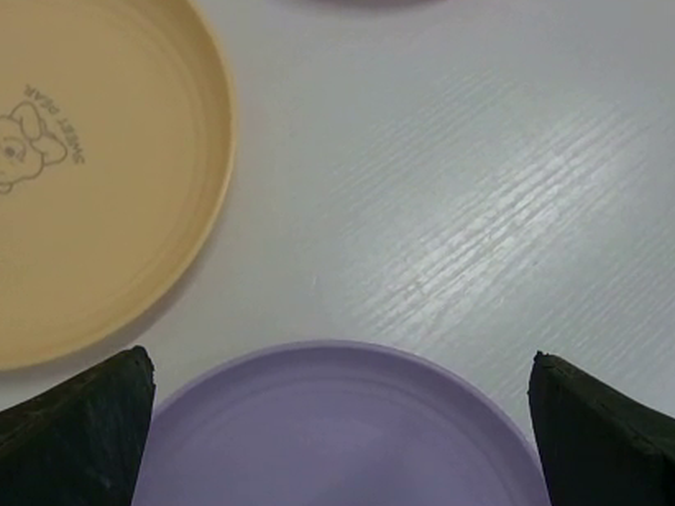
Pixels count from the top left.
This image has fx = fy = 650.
The tan plate located at column 36, row 94 sits toward which compass direction, west or east, if this photo was taken with the camera level and looking south? Format: JSON
Answer: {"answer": "east"}
Suppose a robot must pull the tan plate located at column 36, row 94, not push it, so it ends up further off-centre in the image. Which side of the tan plate located at column 36, row 94 should the gripper hold, right or left? Format: JSON
Answer: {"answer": "left"}
